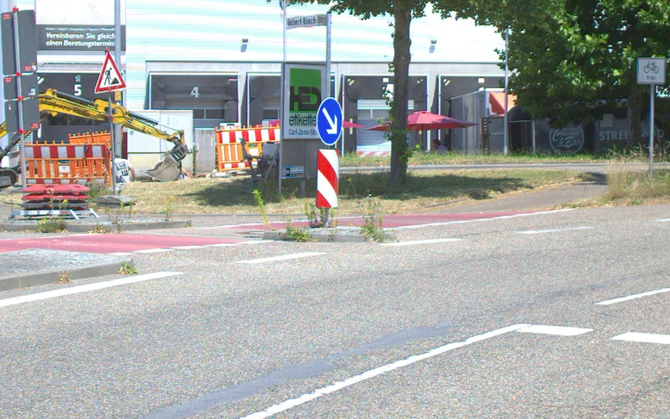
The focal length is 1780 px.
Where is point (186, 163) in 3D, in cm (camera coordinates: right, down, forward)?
(-323, -98, 3864)

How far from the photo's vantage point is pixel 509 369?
11.5 m

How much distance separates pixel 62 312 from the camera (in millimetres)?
14169

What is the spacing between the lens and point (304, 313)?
14431mm

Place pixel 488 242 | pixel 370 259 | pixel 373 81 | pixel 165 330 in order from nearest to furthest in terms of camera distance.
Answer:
pixel 165 330, pixel 370 259, pixel 488 242, pixel 373 81

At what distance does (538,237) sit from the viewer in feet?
74.3

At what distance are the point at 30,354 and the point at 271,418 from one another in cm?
286

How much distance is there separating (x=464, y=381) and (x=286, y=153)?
27.0 meters

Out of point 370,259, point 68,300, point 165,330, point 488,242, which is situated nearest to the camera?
point 165,330

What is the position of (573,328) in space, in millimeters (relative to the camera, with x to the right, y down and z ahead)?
(1844, 915, 13776)

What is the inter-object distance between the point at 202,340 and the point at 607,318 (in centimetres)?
369

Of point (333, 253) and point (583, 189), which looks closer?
point (333, 253)

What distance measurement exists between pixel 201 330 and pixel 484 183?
2193 centimetres

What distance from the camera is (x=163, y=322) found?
1363 cm

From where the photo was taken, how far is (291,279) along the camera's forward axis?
17.1 metres

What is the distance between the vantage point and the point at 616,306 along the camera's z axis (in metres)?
15.4

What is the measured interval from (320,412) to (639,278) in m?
8.71

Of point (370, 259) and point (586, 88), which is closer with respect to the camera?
point (370, 259)

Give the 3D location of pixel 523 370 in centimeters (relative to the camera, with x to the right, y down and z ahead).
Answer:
(122, 103, 1154)

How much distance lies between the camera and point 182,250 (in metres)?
20.0

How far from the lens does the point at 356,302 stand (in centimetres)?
1523

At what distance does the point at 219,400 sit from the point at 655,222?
16.1m

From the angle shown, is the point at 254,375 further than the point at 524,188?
No
